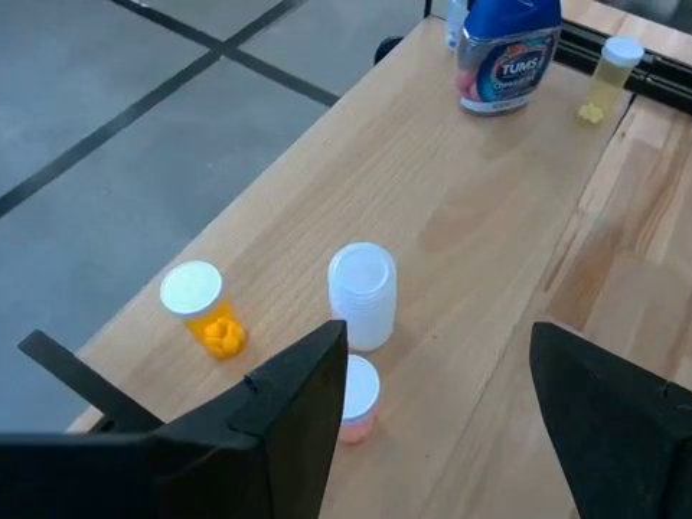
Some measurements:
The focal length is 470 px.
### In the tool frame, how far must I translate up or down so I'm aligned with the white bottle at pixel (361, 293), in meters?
0.028 m down

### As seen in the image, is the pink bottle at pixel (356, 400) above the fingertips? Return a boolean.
False

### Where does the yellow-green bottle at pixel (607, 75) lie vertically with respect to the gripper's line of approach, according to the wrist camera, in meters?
0.069 m up

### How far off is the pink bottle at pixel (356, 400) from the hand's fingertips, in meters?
0.085 m

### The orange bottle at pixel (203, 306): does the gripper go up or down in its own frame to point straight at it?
Down

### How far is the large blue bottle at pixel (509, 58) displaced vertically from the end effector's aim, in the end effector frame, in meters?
0.079 m up

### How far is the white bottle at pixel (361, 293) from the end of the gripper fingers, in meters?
0.103 m

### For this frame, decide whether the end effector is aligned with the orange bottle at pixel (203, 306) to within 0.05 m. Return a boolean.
False

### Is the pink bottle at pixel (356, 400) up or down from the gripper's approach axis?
Down

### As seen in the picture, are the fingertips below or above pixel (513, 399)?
Above

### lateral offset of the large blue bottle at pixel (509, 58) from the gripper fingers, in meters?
0.061 m right

